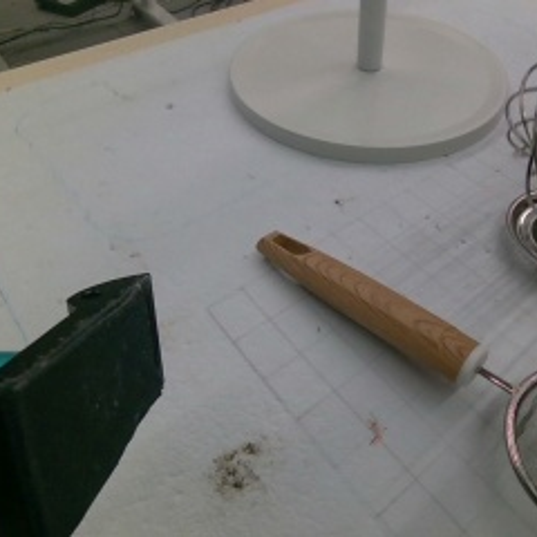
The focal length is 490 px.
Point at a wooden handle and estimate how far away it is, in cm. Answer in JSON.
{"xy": [390, 316], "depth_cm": 20.6}
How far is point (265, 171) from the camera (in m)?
0.300
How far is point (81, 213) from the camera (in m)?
0.270
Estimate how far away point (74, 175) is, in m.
0.291
